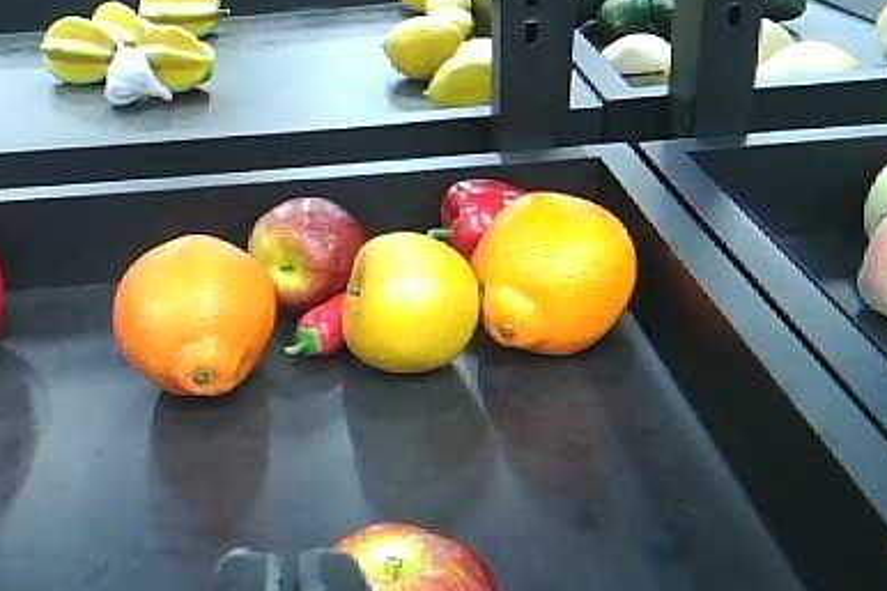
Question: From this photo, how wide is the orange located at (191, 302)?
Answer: Best guess: 9.4 cm.

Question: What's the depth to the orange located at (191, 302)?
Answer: I'd say 63.9 cm.

